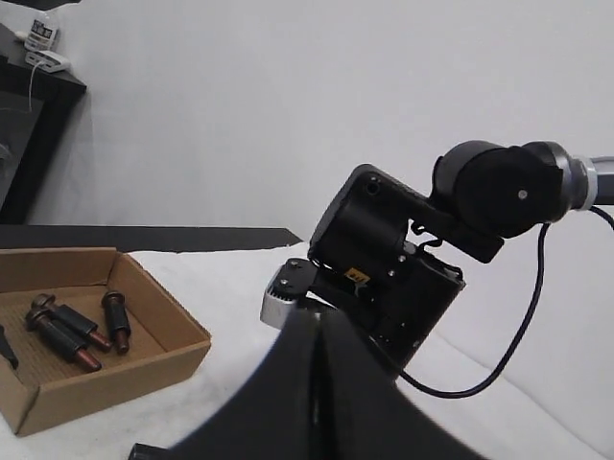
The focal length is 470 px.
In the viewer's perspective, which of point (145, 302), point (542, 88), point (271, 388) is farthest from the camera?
point (542, 88)

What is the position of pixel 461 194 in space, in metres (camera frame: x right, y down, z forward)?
(0.100, -0.010, 0.309)

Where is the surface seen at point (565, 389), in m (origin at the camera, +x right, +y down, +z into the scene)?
(0.393, 0.275, 0.730)

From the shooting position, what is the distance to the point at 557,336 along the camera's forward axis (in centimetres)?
73.1

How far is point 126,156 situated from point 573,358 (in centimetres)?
109.3

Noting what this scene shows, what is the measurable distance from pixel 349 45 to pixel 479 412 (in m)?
0.650

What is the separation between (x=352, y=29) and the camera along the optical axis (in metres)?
0.888

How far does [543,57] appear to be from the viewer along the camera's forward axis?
710mm

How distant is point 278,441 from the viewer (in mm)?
64

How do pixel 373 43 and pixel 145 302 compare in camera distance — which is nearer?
pixel 145 302

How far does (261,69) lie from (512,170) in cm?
78.9

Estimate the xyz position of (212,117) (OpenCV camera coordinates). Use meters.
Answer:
(-0.218, -0.212, 1.085)

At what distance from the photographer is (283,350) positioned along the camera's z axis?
0.303 feet

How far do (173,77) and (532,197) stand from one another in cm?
102.0

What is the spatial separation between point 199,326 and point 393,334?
190 mm

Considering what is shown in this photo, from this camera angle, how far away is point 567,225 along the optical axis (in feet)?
2.347

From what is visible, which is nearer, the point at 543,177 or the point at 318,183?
the point at 543,177

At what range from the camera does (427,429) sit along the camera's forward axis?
68 millimetres

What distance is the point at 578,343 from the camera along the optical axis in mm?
714

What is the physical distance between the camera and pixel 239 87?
1.040 metres

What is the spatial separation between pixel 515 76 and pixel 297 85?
409mm

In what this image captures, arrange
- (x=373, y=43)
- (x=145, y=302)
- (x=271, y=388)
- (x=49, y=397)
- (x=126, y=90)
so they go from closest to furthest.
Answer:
1. (x=271, y=388)
2. (x=49, y=397)
3. (x=145, y=302)
4. (x=373, y=43)
5. (x=126, y=90)

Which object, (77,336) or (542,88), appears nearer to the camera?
(77,336)
